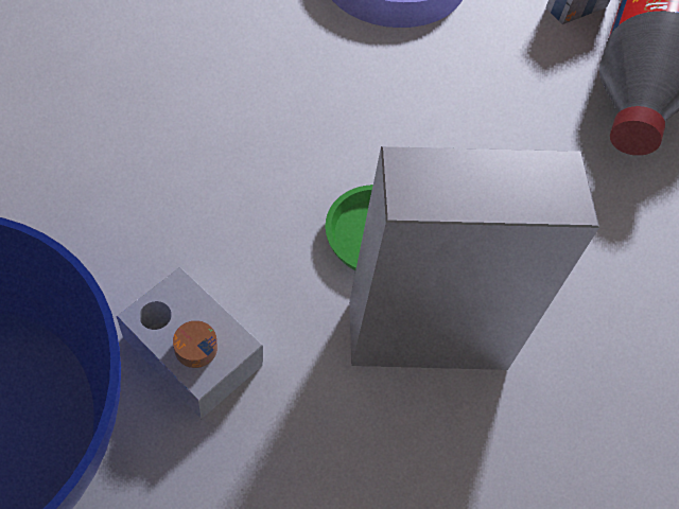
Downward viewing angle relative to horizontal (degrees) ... 57 deg
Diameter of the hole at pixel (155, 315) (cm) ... 1.8 cm
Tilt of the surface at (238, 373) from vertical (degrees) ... 1 deg
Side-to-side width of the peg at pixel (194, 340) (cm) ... 2.3 cm
